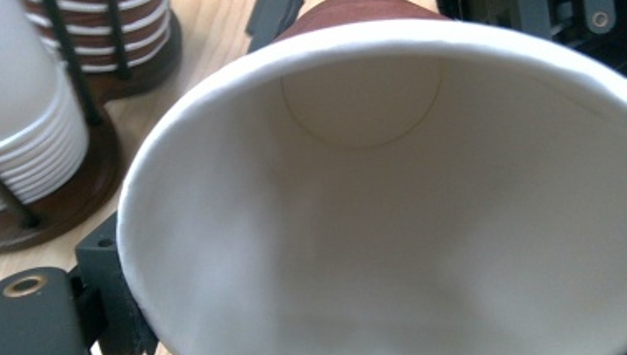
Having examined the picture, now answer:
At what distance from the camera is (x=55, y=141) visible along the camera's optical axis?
162 millimetres

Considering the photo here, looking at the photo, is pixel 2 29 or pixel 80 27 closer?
pixel 2 29

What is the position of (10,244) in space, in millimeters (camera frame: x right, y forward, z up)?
(-141, 165, -31)

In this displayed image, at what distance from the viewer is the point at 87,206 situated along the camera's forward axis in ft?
0.60

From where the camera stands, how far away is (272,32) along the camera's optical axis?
127 millimetres

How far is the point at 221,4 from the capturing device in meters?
0.30

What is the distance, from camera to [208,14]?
0.952 feet

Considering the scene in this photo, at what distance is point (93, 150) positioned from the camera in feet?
0.64

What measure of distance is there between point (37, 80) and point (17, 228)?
0.07 metres

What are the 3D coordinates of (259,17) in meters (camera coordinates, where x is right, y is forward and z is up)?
(-0.019, 0.126, 0.056)

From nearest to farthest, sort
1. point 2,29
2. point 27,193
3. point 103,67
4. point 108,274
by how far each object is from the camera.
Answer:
point 108,274 < point 2,29 < point 27,193 < point 103,67

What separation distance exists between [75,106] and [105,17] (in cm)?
5.0

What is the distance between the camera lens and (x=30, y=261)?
172 millimetres

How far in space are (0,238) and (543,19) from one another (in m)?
0.24

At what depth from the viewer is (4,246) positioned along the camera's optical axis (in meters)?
0.16

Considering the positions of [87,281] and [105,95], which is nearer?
[87,281]

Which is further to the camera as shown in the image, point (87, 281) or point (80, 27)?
point (80, 27)

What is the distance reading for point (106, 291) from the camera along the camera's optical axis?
0.06m

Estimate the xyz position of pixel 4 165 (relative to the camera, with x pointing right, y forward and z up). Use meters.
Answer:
(-0.126, 0.146, 0.005)

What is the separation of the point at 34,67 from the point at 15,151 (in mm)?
35

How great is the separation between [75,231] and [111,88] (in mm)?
89

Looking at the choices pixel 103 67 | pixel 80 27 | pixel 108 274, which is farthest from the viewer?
pixel 103 67

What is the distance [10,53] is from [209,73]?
13.9 cm
